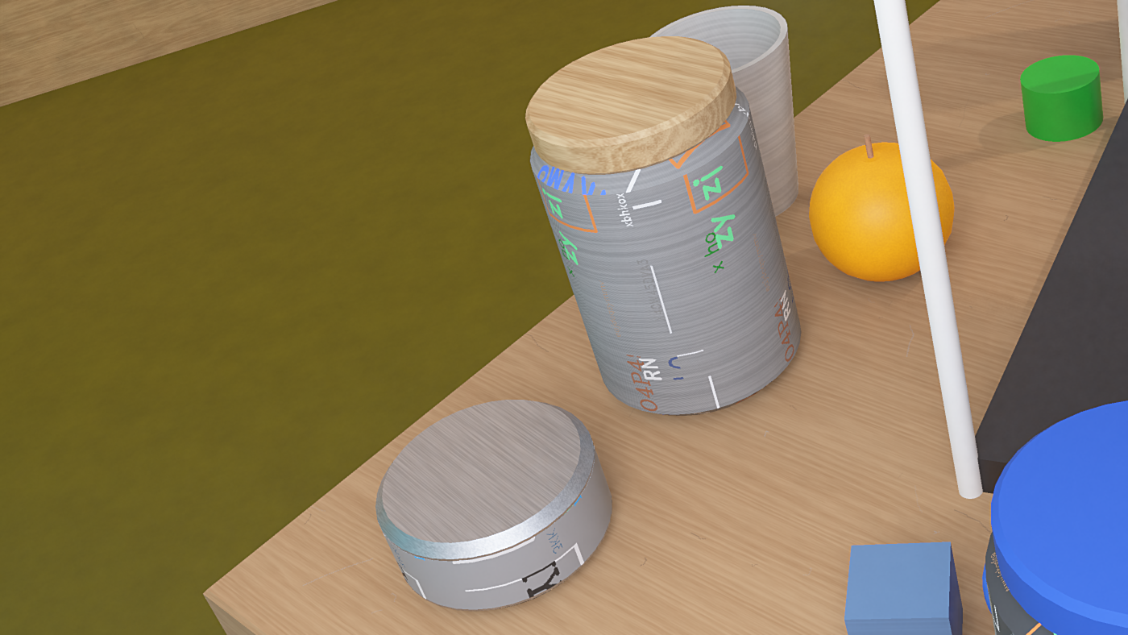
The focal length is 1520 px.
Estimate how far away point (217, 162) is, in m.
2.626
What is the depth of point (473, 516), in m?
0.541
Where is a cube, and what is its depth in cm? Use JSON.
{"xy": [903, 590], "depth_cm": 46.5}
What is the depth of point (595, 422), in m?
0.622
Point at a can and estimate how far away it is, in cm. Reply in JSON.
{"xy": [495, 504], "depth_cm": 54.3}
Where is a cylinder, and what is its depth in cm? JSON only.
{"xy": [1062, 97], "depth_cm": 67.8}
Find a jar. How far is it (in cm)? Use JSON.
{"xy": [665, 224], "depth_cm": 54.9}
